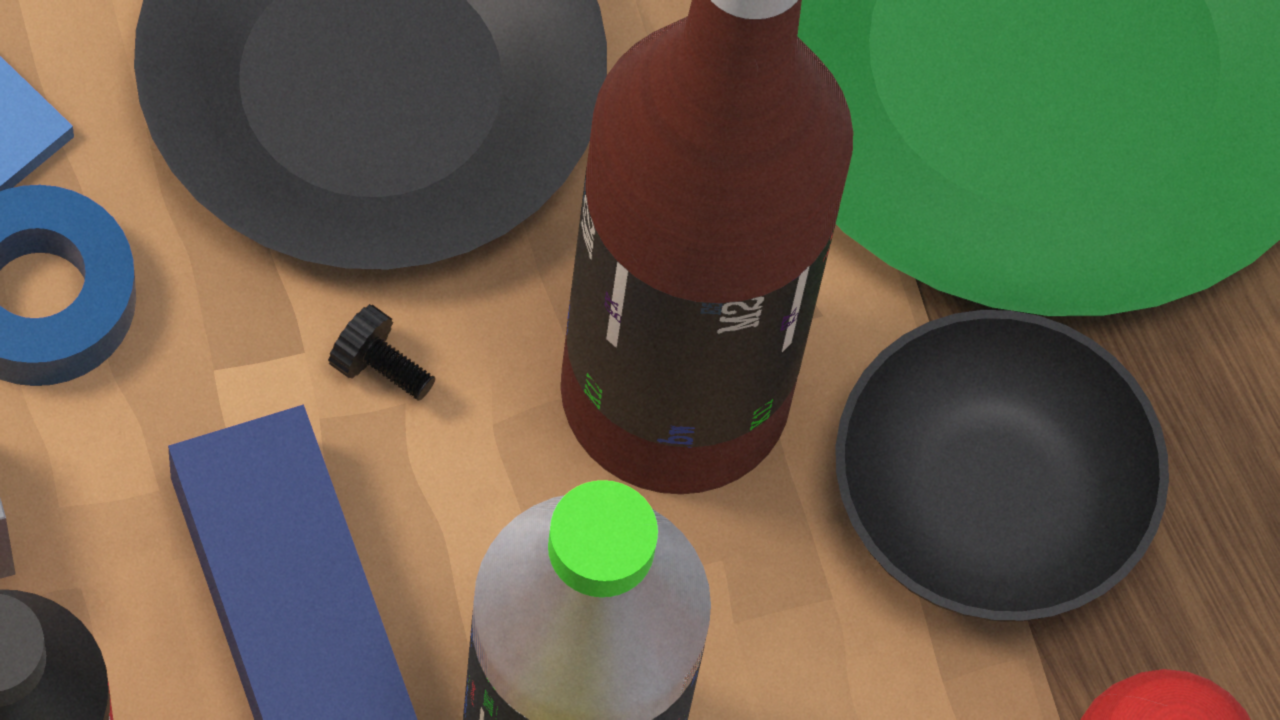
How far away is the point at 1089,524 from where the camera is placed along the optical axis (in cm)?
145.7

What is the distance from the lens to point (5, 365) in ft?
4.746

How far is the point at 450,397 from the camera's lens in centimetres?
146.7

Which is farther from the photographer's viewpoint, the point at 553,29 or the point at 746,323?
the point at 553,29

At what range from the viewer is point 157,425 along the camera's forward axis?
145.6 centimetres

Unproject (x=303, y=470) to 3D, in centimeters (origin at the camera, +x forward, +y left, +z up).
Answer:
(142.4, 10.6, -3.5)

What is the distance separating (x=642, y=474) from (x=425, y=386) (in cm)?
7.5

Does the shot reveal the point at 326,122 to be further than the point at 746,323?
Yes

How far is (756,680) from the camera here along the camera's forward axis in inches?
56.48

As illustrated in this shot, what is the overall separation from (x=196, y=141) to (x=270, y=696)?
0.200 metres

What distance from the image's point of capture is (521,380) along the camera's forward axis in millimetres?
1471

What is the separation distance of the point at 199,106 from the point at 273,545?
0.165 metres

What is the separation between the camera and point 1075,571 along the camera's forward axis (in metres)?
1.446

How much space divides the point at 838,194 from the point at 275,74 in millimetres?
277

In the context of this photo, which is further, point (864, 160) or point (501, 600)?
point (864, 160)

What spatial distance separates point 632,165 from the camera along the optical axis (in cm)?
128.3

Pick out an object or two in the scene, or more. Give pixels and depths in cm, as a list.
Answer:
- bolt (377, 353): 145.5 cm

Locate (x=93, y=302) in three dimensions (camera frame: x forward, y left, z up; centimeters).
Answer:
(145.1, 17.6, 1.9)
